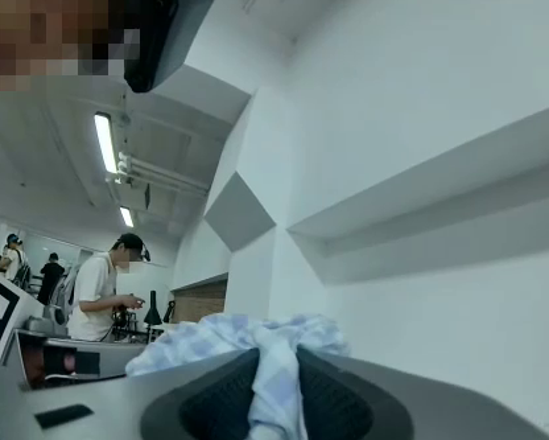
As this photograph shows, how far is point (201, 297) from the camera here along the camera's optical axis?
2024mm

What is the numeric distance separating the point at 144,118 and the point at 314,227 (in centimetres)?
250.4

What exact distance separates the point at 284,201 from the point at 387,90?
1.310 ft

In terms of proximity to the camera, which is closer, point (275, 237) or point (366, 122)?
point (366, 122)

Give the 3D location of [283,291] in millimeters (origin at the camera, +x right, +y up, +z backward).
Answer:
(23, -188, -502)

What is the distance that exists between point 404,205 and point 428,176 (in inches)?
3.93

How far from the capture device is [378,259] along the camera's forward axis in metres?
0.443

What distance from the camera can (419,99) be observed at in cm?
30.9

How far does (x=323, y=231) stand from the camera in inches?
22.04

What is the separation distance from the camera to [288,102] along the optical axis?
2.794ft

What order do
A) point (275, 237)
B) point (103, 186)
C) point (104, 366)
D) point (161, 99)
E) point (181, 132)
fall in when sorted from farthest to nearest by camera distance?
point (103, 186), point (181, 132), point (161, 99), point (275, 237), point (104, 366)

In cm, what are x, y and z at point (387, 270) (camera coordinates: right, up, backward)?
(26.1, -10.9, -41.1)

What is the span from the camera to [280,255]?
0.540m

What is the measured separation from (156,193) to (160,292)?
2868 mm

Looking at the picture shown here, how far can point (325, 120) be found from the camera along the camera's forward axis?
57.5 centimetres

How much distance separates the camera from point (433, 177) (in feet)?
0.980

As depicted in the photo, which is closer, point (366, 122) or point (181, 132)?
point (366, 122)

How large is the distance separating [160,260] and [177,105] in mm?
4563

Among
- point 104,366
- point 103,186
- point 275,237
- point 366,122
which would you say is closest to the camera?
point 104,366

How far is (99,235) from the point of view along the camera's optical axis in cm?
395.6

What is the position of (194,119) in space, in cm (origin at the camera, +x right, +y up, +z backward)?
(-88.5, 114.9, -210.5)

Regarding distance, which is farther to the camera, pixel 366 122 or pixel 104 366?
pixel 366 122

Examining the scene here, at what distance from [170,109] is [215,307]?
2.108 metres
